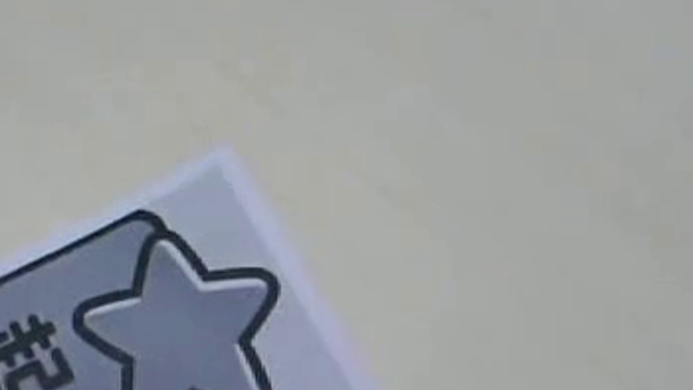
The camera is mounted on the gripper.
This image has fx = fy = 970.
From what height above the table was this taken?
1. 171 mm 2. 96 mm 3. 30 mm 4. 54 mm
1. 171 mm
